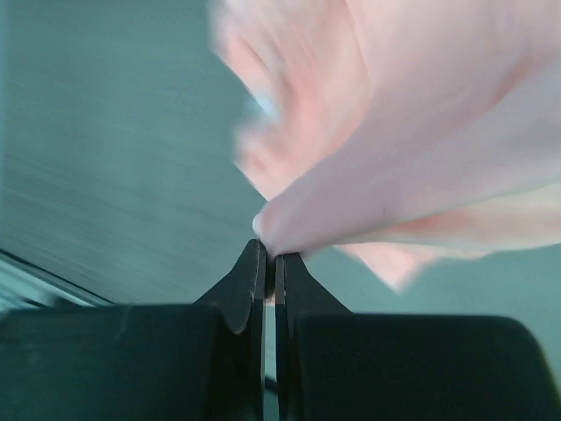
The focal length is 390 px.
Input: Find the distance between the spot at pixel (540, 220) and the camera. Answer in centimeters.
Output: 29.3 centimeters
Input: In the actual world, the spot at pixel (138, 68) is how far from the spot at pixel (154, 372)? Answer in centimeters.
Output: 43.4 centimeters
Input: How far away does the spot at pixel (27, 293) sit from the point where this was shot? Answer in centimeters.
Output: 56.4 centimeters
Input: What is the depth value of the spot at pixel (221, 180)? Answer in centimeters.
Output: 40.3 centimeters
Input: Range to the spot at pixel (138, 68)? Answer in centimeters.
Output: 40.8 centimeters
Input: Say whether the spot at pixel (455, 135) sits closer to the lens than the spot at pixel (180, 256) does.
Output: yes
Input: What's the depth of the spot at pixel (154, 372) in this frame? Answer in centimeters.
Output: 3.2 centimeters
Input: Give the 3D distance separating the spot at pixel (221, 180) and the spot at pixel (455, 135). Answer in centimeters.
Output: 22.5 centimeters
